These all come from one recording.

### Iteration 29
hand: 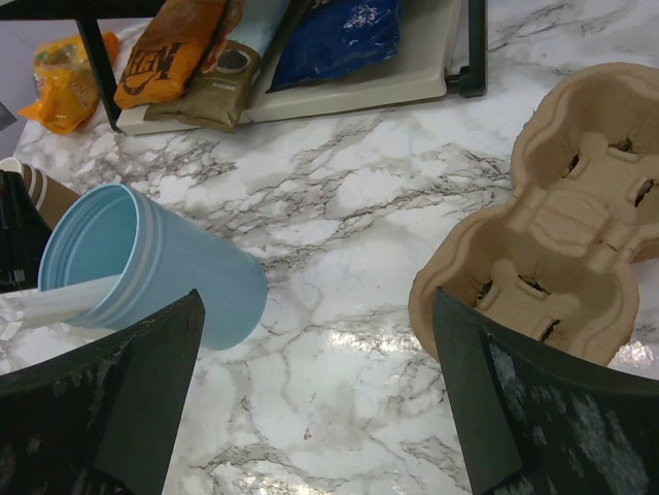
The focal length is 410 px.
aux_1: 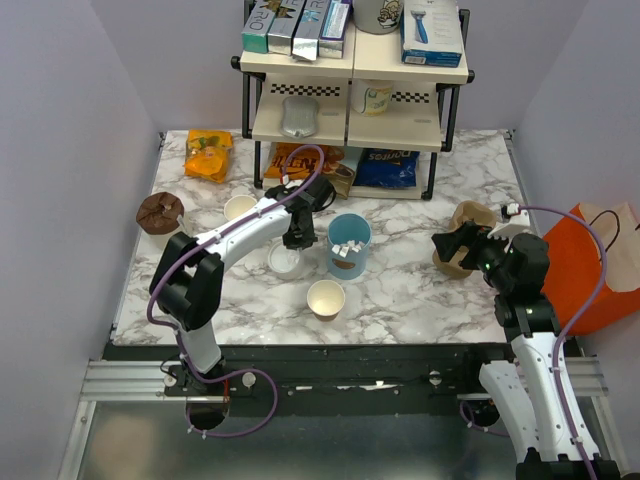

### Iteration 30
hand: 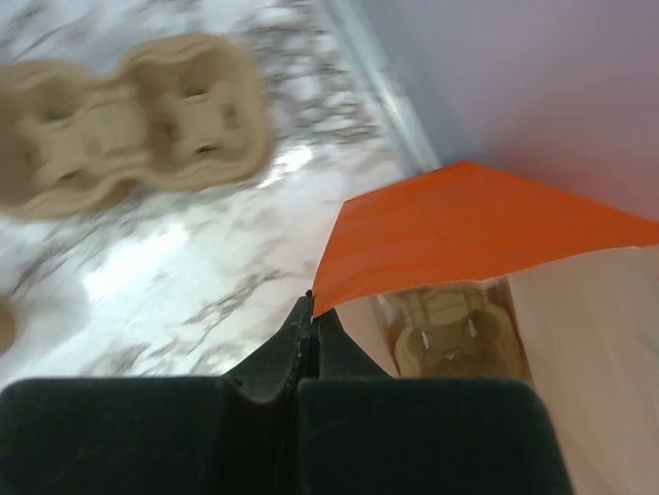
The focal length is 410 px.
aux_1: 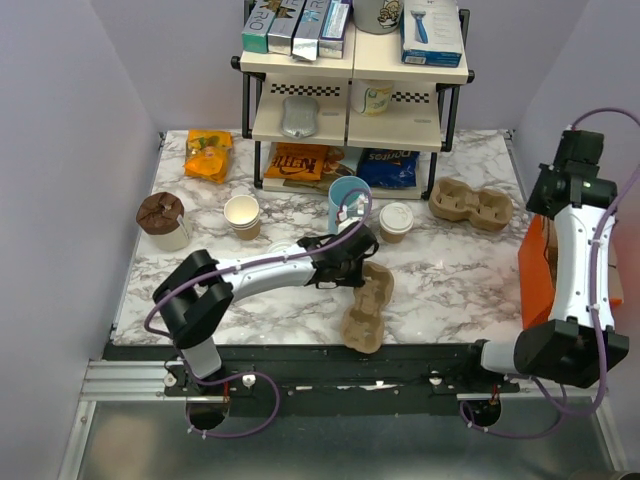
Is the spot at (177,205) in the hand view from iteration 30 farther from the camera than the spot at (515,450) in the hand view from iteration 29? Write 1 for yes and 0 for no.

1

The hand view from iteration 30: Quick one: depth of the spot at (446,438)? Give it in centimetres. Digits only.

3.1

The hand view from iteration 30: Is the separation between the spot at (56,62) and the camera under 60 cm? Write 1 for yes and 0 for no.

1

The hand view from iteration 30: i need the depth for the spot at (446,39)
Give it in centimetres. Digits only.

29.2

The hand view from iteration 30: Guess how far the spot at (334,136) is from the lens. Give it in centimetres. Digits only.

38.0

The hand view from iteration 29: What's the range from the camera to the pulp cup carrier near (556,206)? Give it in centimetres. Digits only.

23.2

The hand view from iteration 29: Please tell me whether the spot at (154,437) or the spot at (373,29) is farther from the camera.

spot at (373,29)

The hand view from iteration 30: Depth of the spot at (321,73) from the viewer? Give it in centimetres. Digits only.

37.2

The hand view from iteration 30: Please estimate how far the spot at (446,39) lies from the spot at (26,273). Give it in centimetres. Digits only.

41.0

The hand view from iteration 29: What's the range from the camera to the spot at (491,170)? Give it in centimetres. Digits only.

34.5

